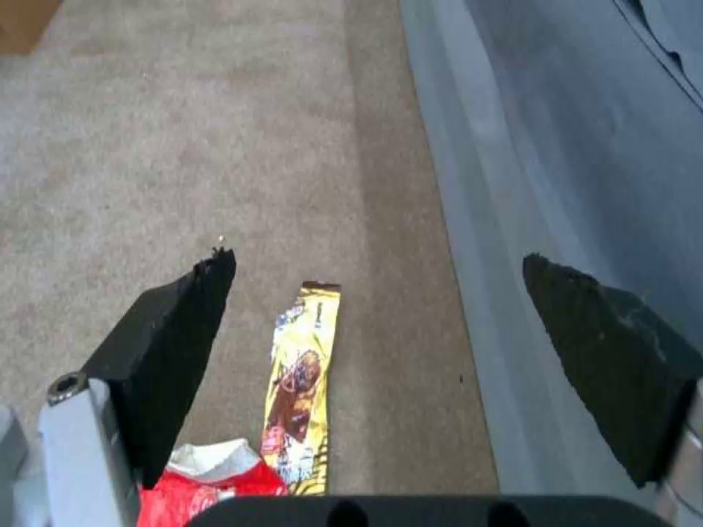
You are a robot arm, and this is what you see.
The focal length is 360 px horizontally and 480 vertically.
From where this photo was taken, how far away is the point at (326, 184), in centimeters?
About 57.2 cm.
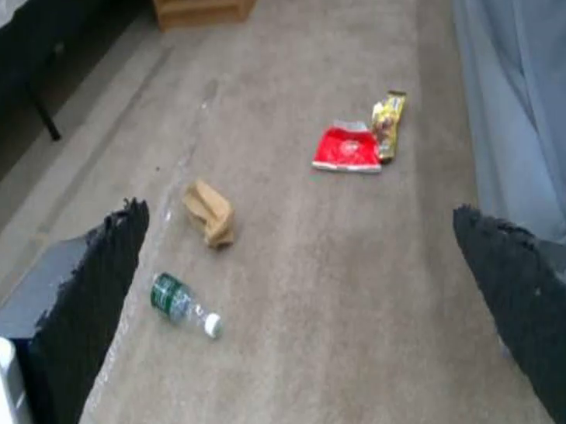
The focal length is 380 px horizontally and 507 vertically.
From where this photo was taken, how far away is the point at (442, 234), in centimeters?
About 78.8 cm.
